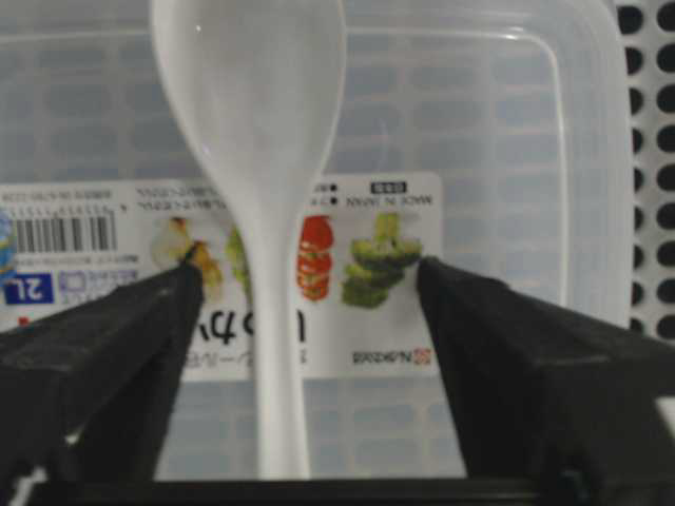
Relative to the camera, the spot at pixel x=343, y=444 sits at a depth of 18.0 centimetres.
The Euclidean distance from the spot at pixel x=342, y=212 to the spot at pixel x=49, y=292 measures 7.7 centimetres.
The segment joining the spot at pixel x=79, y=43 and the spot at pixel x=87, y=205 has a length of 4.0 centimetres.
As far as I can tell, the spot at pixel x=570, y=168 is 17.1 centimetres from the camera.
A straight line from the spot at pixel x=372, y=121 to the spot at pixel x=343, y=444 would be 8.5 centimetres long.
The camera sees the spot at pixel x=87, y=205 at a depth of 16.7 centimetres.
